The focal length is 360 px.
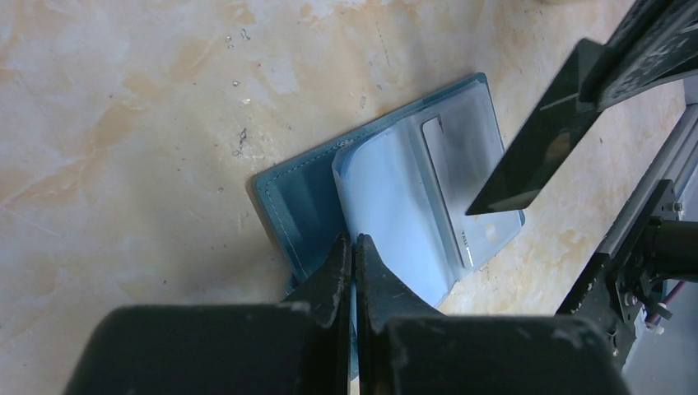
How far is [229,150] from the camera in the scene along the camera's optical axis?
0.434ft

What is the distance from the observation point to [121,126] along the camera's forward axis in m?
0.113

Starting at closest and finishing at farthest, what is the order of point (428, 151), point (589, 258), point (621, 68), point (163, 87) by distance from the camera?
point (163, 87) → point (621, 68) → point (428, 151) → point (589, 258)

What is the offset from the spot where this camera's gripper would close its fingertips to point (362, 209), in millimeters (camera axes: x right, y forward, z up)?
(3, 8, 14)

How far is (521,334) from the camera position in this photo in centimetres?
3.2

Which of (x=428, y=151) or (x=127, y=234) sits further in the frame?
(x=428, y=151)

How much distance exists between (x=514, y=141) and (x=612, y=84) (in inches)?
1.73

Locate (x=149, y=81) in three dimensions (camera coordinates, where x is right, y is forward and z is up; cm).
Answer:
(-6.8, 11.7, 3.9)

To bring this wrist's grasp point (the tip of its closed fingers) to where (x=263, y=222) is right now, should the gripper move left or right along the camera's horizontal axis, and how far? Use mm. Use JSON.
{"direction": "left", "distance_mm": 36}

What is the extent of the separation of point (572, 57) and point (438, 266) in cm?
11.0

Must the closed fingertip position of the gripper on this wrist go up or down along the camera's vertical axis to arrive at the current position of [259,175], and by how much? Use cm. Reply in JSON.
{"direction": "up", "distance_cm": 2.8}

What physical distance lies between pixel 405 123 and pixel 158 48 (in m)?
0.107

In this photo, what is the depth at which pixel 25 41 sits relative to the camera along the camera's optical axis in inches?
3.91

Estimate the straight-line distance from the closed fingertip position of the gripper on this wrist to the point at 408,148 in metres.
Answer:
0.056

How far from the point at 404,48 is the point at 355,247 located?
11.0cm

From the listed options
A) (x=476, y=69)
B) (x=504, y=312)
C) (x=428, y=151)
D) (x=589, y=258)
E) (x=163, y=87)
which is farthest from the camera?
(x=589, y=258)

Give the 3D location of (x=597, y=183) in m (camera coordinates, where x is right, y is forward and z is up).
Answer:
(0.225, 0.327, 0.013)

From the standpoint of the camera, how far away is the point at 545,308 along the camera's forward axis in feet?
0.903

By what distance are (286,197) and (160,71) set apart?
0.062 m

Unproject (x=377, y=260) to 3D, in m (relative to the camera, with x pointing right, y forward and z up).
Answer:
(0.007, 0.113, -0.020)

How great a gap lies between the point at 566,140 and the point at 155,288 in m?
0.178

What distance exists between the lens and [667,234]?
1.179ft

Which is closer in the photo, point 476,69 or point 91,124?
point 91,124

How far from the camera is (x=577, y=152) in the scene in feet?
0.987

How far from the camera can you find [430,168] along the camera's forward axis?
18.1 centimetres

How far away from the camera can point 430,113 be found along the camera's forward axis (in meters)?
0.182

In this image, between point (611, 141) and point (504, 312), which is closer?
point (504, 312)
